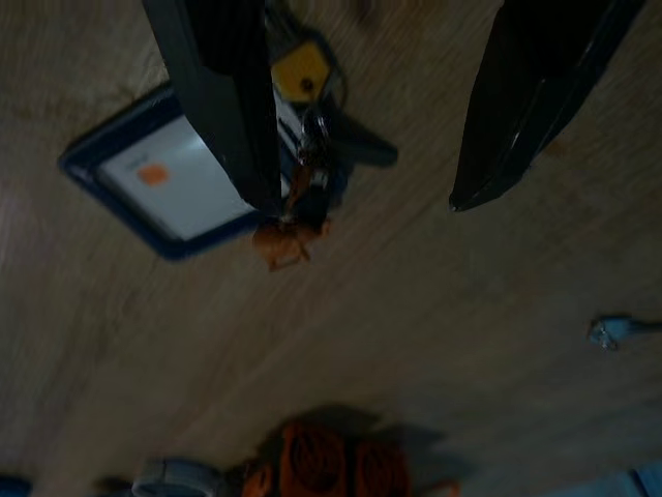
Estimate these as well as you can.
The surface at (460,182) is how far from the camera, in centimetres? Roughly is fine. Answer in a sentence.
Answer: The surface at (460,182) sits 10 centimetres from the camera.
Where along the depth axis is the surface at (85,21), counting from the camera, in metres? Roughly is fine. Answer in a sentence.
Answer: Along the camera's viewing axis, the surface at (85,21) is 0.15 metres out.
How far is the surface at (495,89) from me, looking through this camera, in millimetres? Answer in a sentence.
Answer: The surface at (495,89) has a depth from the camera of 79 millimetres.
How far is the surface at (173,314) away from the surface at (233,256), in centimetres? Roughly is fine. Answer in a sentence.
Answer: The surface at (173,314) and the surface at (233,256) sit about 7 centimetres from each other.
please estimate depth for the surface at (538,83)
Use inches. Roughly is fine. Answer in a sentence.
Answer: The estimated depth of the surface at (538,83) from the camera is 3 inches.
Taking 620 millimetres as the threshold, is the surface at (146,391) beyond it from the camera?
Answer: no
